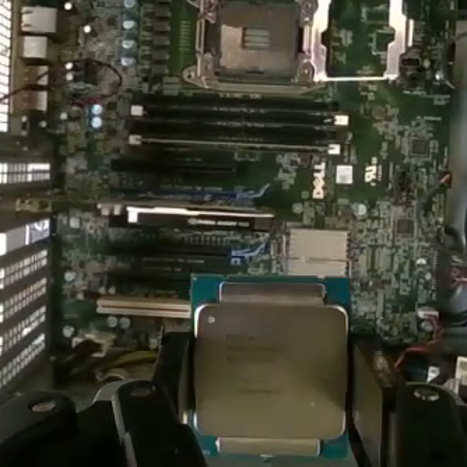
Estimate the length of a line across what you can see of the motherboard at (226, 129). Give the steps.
Physical size ≈ 29.0 cm
Edges: (51, 129), (448, 129)
Apparent size = 448 − 51 = 397 px
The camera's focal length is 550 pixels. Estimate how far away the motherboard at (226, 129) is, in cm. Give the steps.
Distance = focal length × physical size ÷ apparent size = 550 × 29.0 ÷ 397 = 40.2 cm
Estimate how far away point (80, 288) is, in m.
0.410
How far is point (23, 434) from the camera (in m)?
0.094
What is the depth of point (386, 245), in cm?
40.6
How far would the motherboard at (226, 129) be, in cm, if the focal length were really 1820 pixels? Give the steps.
Distance = focal length × physical size ÷ apparent size = 1820 × 29.0 ÷ 397 = 132.9 cm
